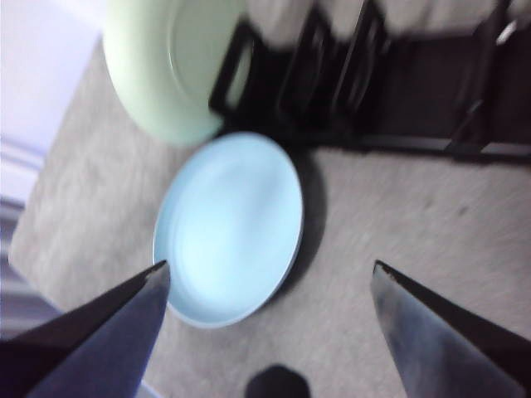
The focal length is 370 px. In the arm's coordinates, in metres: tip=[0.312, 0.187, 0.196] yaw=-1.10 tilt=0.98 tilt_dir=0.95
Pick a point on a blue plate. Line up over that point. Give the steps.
Blue plate: at (229, 227)
Where the gripper would land: (413, 329)
Error right in the image ≈ -0.176 m
Error up in the image ≈ 0.114 m
Image right, in the arm's axes = (cos(yaw), sin(yaw)) = (cos(-1.10), sin(-1.10)) = (0.454, -0.891)
Image up, in the arm's axes = (-sin(yaw), cos(yaw)) = (0.891, 0.454)
Move = error right × image right + error up × image up = -0.176 × (0.454, -0.891) + 0.114 × (0.891, 0.454) = (0.022, 0.209) m
Goal = tip + move = (0.312, 0.187) + (0.022, 0.209) = (0.334, 0.396) m
Distance to move = √(0.022² + 0.209²) = 0.210 m
Lined up before the move (within 0.02 m)? 0.210 ≥ 0.02, so no
